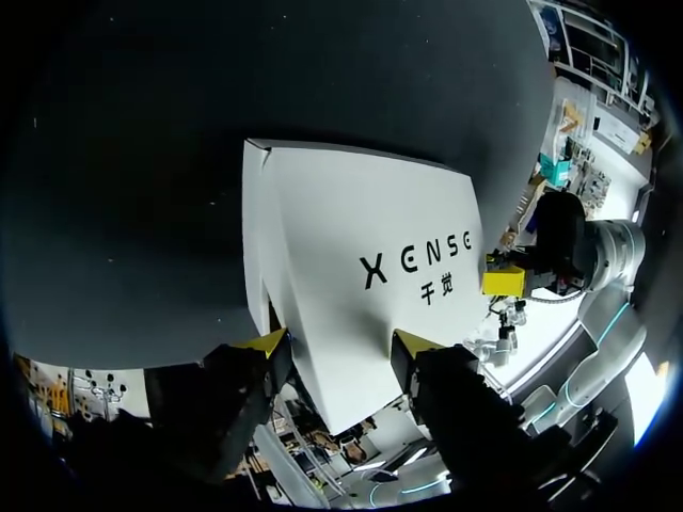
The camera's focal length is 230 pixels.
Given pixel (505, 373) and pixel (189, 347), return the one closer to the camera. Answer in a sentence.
Pretty sure it's pixel (189, 347).
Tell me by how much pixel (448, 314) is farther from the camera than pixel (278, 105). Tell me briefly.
Around 0.070 m, I think.
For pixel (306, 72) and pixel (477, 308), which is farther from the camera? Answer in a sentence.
The farther one is pixel (477, 308).
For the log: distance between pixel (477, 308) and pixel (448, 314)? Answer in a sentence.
That's roughly 0.077 m.
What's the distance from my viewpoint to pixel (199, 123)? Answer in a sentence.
I'd say 0.088 m.
